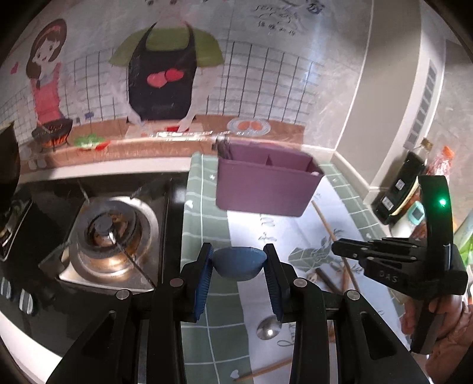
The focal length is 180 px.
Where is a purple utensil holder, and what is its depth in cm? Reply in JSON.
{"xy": [268, 179], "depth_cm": 29.8}
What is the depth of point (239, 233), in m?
0.313
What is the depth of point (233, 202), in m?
0.333
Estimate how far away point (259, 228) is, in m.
0.328
